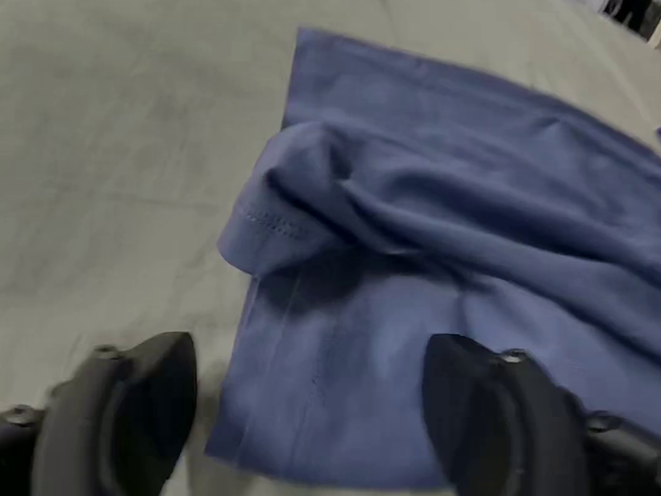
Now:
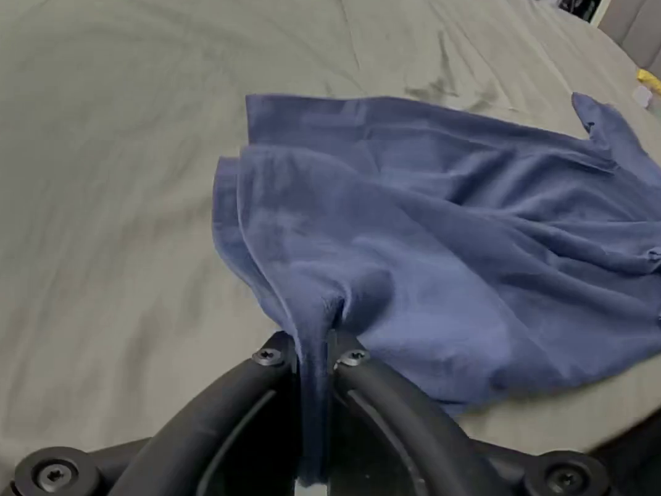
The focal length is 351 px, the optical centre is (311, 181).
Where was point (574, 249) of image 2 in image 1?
moved
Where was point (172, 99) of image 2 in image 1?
[42, 230]
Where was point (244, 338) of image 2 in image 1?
out of view
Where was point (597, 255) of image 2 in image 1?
moved
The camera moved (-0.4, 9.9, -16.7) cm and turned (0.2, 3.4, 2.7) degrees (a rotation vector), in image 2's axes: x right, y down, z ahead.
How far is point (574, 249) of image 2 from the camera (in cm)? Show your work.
Match in image 1: it moved, so can't triangulate
Depth: about 22.0 cm
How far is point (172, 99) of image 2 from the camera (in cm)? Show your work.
Match in image 1: (42, 230)
Lens distortion: too large to triangulate
Depth: about 28.5 cm
